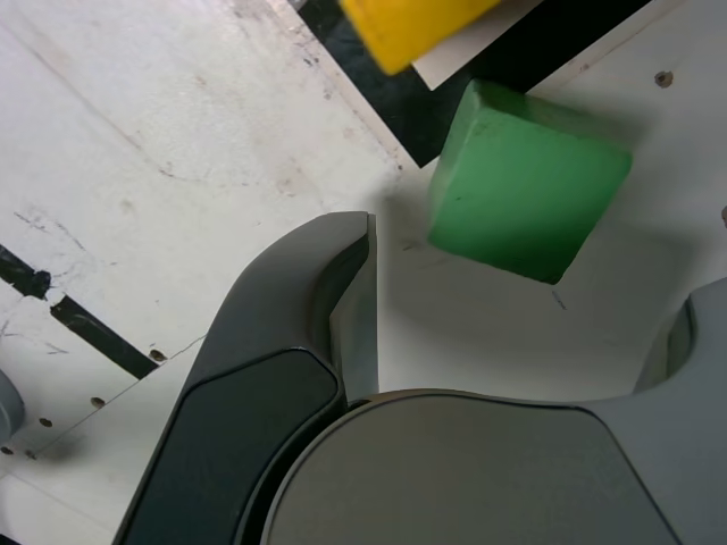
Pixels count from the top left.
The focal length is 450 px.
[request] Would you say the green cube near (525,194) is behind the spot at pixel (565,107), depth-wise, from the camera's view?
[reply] no
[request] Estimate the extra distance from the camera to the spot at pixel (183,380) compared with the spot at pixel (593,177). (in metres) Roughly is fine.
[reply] 0.13 m
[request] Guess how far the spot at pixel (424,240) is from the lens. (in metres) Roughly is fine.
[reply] 0.16 m
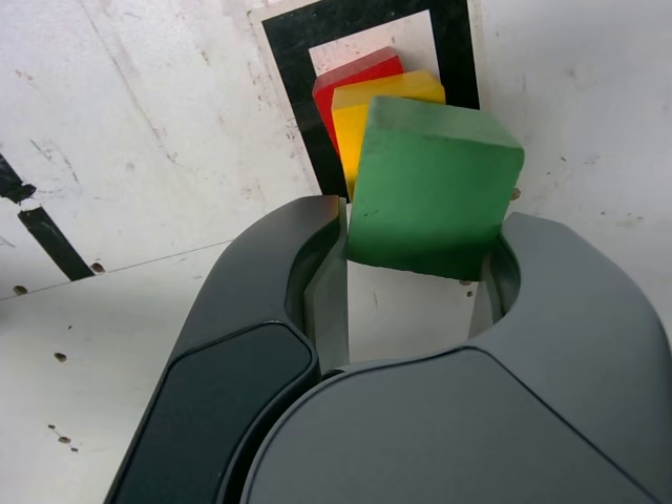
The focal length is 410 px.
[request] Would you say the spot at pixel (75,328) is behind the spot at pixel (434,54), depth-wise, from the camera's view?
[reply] yes
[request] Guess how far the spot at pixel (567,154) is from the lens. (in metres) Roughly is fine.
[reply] 0.23 m
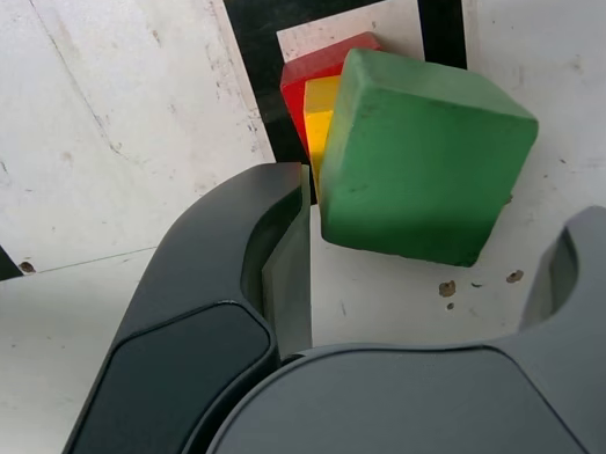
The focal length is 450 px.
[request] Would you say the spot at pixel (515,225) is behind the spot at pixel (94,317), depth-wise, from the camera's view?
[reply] no
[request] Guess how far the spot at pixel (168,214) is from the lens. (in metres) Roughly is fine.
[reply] 0.25 m
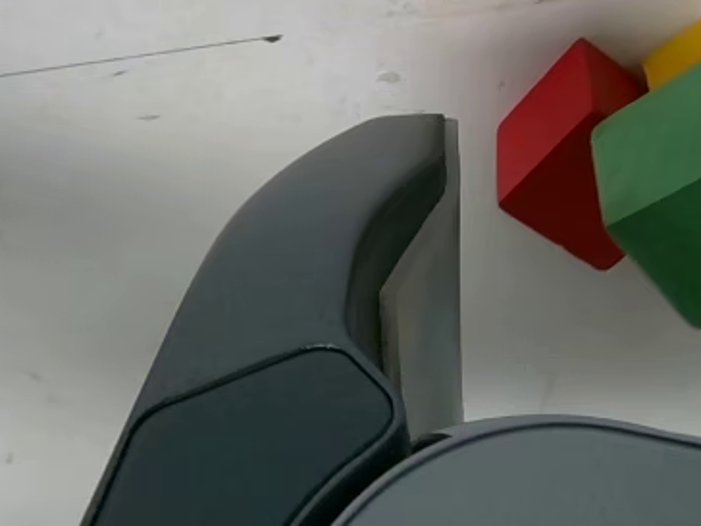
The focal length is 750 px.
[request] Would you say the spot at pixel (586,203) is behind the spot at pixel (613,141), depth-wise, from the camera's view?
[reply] yes
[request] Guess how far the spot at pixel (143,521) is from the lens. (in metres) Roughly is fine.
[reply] 0.07 m
